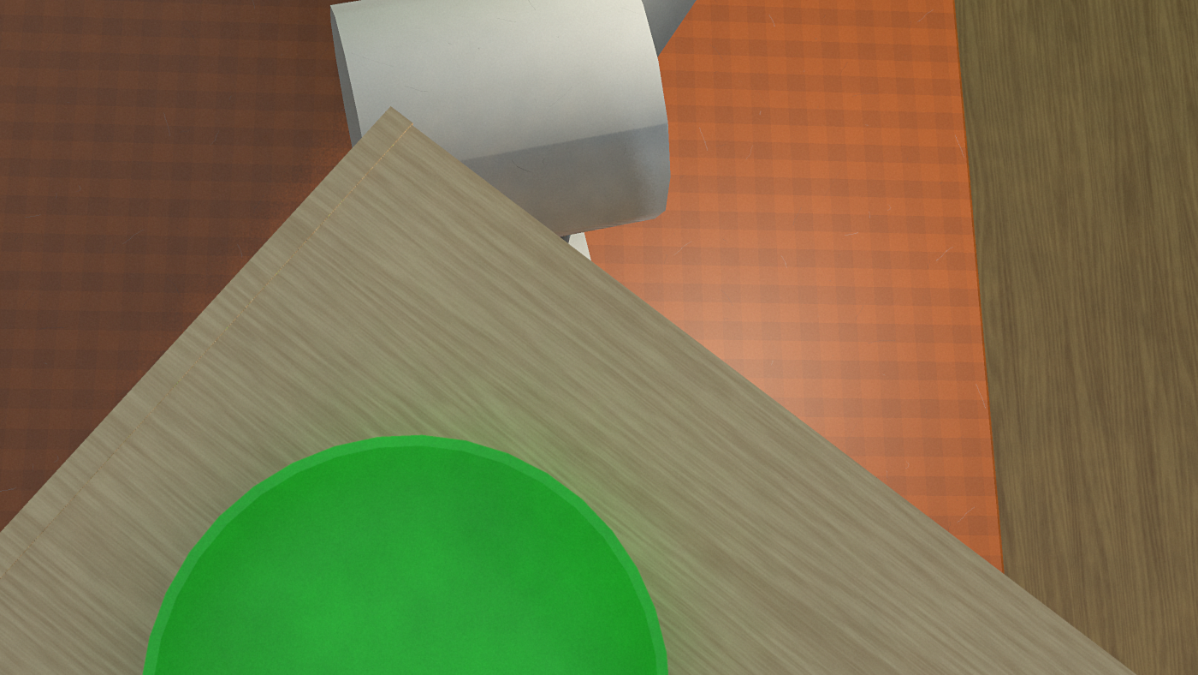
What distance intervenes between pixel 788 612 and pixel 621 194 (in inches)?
8.89

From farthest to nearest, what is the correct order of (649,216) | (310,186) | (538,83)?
(310,186), (649,216), (538,83)

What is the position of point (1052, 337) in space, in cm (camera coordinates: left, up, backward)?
(-54.5, 0.1, -201.1)

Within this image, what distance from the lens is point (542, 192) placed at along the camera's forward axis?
637 millimetres

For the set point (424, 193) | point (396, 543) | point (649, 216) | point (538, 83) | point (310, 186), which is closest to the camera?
point (396, 543)

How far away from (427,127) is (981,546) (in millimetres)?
538

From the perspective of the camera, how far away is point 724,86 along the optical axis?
109.1 centimetres

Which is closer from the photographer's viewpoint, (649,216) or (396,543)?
(396,543)

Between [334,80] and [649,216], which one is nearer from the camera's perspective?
[649,216]

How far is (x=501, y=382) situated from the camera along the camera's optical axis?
0.48m

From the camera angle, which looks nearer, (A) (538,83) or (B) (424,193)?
(B) (424,193)

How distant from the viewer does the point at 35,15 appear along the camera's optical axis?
1.06m

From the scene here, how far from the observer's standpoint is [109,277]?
101.3cm

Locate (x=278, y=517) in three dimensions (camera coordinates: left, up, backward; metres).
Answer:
(0.086, -0.048, -0.449)

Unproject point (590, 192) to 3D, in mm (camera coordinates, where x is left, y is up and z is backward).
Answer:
(3, 56, -643)

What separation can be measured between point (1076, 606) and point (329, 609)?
1602mm

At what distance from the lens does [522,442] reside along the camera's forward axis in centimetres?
48.0

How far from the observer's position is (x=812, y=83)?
1099mm

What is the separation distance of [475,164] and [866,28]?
55.8 centimetres

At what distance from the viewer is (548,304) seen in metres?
0.49

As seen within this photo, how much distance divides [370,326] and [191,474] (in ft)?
0.21

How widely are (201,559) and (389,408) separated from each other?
0.07m

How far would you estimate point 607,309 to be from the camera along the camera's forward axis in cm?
49.4
